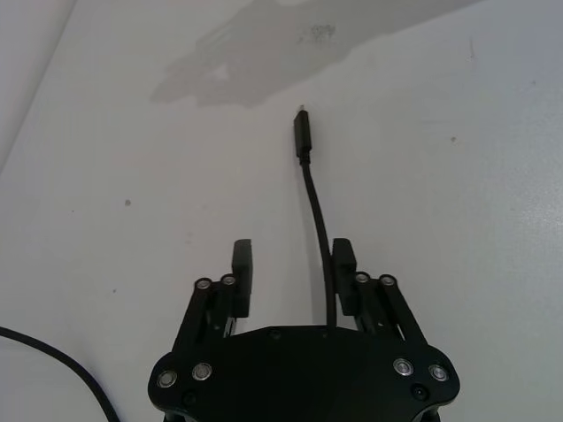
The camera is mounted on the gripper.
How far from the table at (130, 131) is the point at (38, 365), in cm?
15.8
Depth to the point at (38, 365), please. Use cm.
19.2
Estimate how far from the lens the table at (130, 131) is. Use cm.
25.0
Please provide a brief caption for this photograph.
Gripper above a black cable
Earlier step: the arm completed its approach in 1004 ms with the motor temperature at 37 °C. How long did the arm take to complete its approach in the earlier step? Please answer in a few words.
1004 ms
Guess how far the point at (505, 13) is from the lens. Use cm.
21.8
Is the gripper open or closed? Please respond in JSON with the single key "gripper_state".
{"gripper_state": "open"}
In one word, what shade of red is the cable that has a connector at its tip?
Black
